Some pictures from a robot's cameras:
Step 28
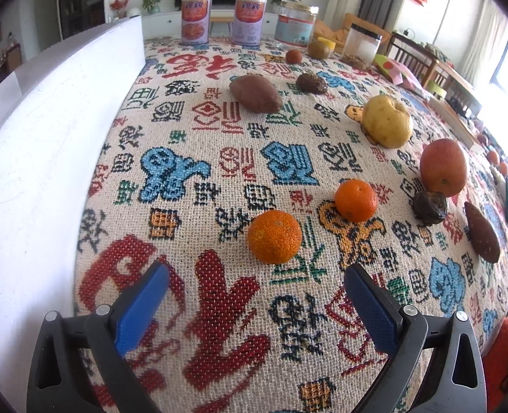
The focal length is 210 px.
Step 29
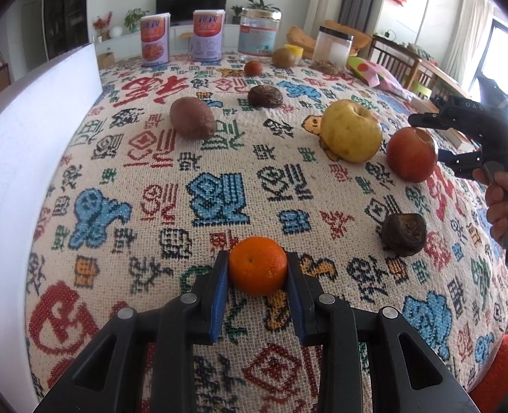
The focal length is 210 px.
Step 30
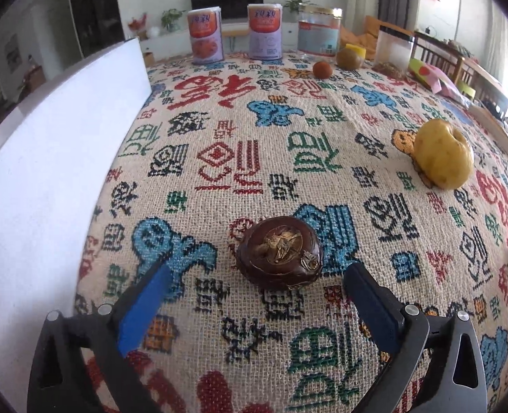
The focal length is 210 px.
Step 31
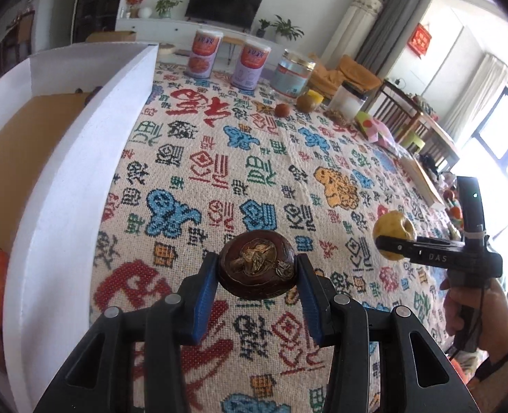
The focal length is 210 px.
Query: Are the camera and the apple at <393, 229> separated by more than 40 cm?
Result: no
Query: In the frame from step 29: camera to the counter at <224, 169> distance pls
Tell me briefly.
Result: The counter at <224, 169> is at a depth of 17.5 cm.
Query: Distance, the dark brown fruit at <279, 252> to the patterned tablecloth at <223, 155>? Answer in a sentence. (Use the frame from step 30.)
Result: The segment joining the dark brown fruit at <279, 252> and the patterned tablecloth at <223, 155> has a length of 10.5 cm.
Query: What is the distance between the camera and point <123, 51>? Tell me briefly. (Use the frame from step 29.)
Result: The camera's distance to point <123, 51> comes out to 171.3 cm.
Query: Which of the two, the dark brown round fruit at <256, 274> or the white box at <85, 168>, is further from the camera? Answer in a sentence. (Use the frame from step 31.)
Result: Of the dark brown round fruit at <256, 274> and the white box at <85, 168>, the more remote from the camera is the white box.
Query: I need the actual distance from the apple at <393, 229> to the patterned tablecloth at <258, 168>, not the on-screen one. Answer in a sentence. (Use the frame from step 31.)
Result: The distance of the apple at <393, 229> from the patterned tablecloth at <258, 168> is about 20.6 cm.
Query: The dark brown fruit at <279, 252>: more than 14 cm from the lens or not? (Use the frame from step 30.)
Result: no
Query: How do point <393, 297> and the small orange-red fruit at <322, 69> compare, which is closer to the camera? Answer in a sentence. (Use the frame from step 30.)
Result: Checking point <393, 297> against the small orange-red fruit at <322, 69>, the one with less depth is point <393, 297>.
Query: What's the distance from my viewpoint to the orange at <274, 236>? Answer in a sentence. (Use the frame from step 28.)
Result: Seen from the camera, the orange at <274, 236> lies at a depth of 11.3 cm.
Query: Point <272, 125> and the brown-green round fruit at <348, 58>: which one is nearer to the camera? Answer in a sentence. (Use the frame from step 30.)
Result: The nearer to the camera, of point <272, 125> and the brown-green round fruit at <348, 58>, is point <272, 125>.
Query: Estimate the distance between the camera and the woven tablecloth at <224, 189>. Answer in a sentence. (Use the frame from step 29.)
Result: The camera is separated from the woven tablecloth at <224, 189> by 16.1 cm.
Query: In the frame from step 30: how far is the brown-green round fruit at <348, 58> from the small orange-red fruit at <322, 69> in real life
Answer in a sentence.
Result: distance from the small orange-red fruit at <322, 69> to the brown-green round fruit at <348, 58> is roughly 10.2 cm
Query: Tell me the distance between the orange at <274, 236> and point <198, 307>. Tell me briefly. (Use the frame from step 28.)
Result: The orange at <274, 236> and point <198, 307> are 6.0 cm apart.
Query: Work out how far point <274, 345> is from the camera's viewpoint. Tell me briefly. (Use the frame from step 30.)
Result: The z-distance from the camera to point <274, 345> is 9.0 cm.
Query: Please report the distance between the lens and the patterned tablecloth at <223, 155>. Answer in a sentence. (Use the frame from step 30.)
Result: The distance between the lens and the patterned tablecloth at <223, 155> is 17.2 cm.
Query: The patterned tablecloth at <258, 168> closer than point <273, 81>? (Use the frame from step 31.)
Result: yes
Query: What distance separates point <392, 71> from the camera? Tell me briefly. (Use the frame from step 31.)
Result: The distance from the camera to point <392, 71> is 171.1 cm.
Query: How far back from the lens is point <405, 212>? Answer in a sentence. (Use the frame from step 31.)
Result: Relative to the camera, point <405, 212> sits at a depth of 38.8 cm.
